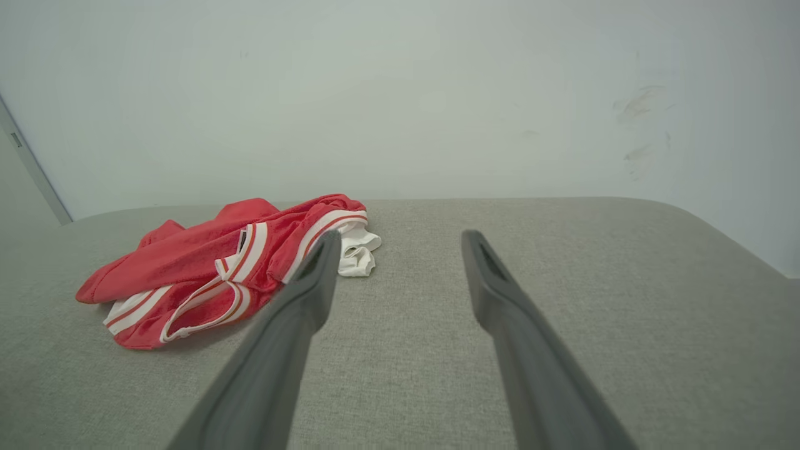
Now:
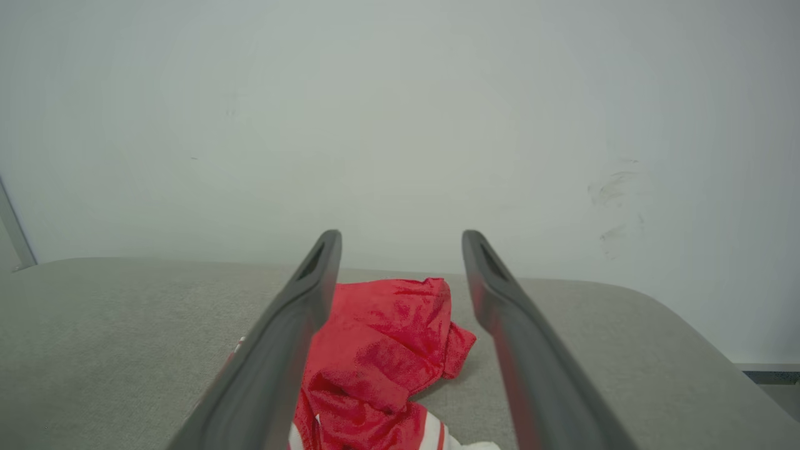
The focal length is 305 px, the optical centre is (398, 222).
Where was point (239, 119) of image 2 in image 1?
[249, 59]
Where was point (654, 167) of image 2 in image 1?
[683, 78]
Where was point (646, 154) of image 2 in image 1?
[675, 65]
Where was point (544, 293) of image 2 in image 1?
[568, 207]
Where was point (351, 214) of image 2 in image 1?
[370, 150]
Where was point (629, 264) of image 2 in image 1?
[653, 185]
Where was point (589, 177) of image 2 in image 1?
[614, 93]
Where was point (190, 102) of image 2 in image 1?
[199, 45]
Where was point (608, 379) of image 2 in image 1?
[634, 272]
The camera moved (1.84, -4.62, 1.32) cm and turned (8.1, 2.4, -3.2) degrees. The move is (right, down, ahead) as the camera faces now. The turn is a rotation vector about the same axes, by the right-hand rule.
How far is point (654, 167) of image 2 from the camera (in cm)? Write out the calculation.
Same point in image 1: (683, 78)
Lens distortion: too large to triangulate
Depth ~ 54.0 cm
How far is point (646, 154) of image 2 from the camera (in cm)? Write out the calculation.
Same point in image 1: (675, 65)
Lens distortion: too large to triangulate
Depth ~ 53.5 cm
